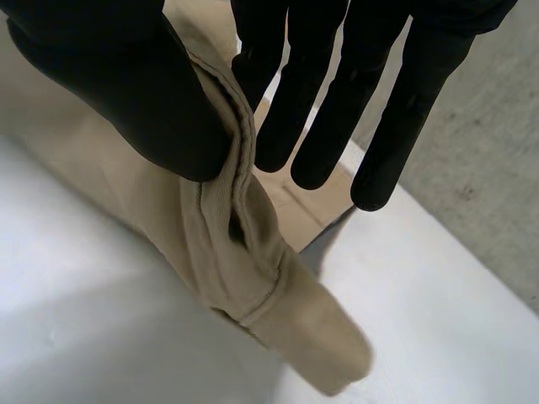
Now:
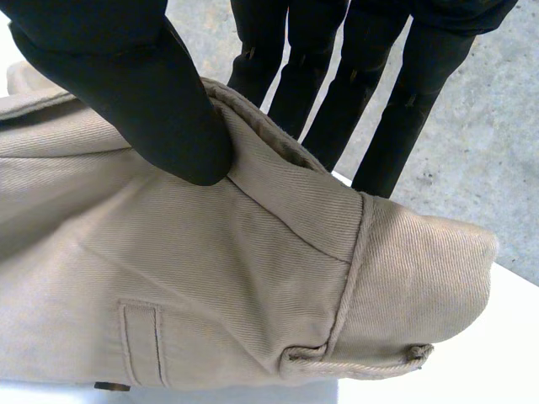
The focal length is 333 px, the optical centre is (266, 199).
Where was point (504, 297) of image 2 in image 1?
[509, 324]
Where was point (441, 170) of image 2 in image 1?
[483, 188]
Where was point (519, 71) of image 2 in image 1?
out of view
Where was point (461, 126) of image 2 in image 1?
[516, 149]
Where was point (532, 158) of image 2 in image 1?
out of view
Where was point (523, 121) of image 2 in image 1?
out of view
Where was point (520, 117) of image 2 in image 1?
out of view
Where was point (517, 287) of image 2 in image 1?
[529, 322]
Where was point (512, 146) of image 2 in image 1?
out of view
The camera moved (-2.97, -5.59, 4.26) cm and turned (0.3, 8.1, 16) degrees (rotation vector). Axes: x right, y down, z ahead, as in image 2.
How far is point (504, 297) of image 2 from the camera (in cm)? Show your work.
In image 1: (509, 324)
Lens distortion: small
Corrected for the turn = (509, 324) rotated by (-0.3, -8.1, -16) degrees = (466, 255)
Disparity in y = 255 - 297 = -42 px
Pixels from centre = 255 - 199 = 56 px
Depth = (focal length × move down - pixels from centre × move ahead) / disparity = (333 × (-5.59) - 56 × 4.26) / (-42) = (-1861.47 - 238.56) / (-42) = -2100.03 / (-42) = 50.0 cm
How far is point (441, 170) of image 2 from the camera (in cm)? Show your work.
In image 1: (483, 188)
Lens distortion: small
Corrected for the turn = (483, 188) rotated by (-0.3, -8.1, -16) degrees = (412, 142)
Disparity in x = 412 - 441 = -29 px
Pixels from centre = 412 - 266 = 146 px
Depth = (focal length × move right - pixels from centre × move ahead) / disparity = (333 × (-2.97) - 146 × 4.26) / (-29) = (-989.01 - 621.96) / (-29) = -1610.97 / (-29) = 55.6 cm
